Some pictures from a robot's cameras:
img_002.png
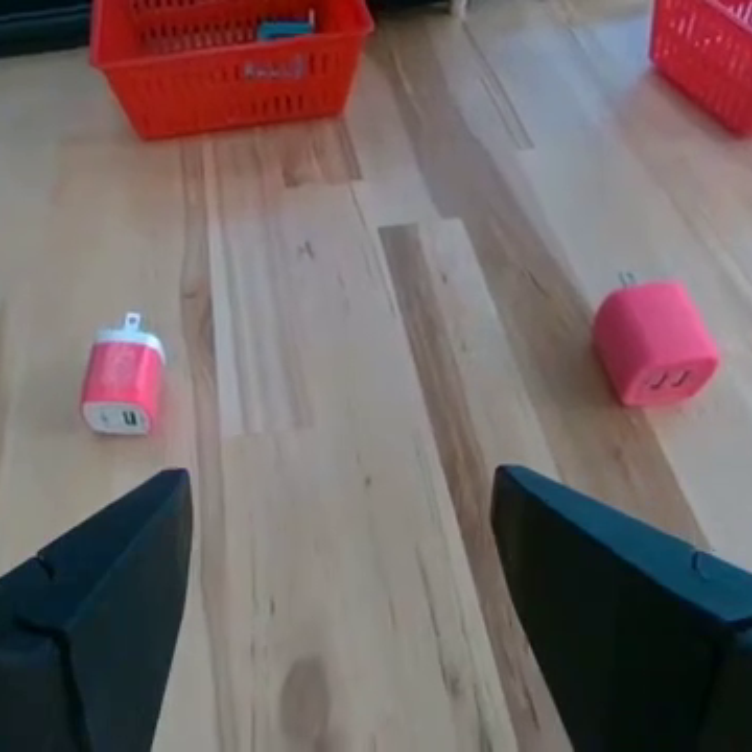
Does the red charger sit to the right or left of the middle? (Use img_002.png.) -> left
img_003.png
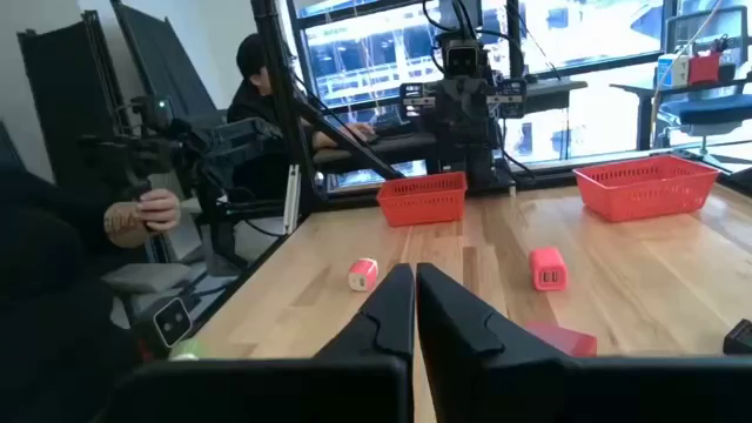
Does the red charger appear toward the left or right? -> right
